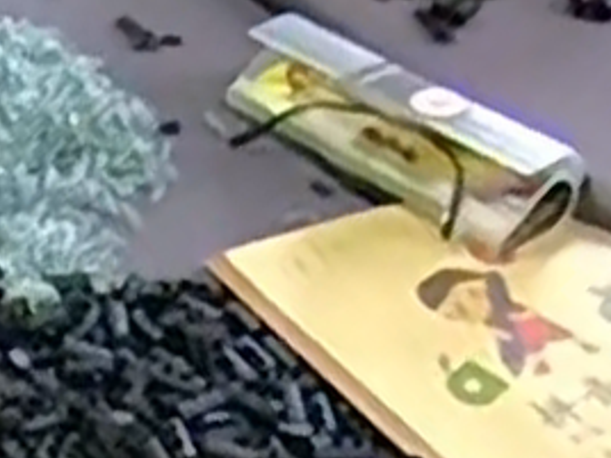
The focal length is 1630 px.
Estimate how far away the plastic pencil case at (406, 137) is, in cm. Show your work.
Endpoints: (251, 38), (579, 202)
True size ≈ 14.5 cm
Size in the image = √((579 − 251)² + (202 − 38)²) = 367 px
Distance = focal length × true size / size in the image = 1630 × 14.5 / 367 = 64.4 cm
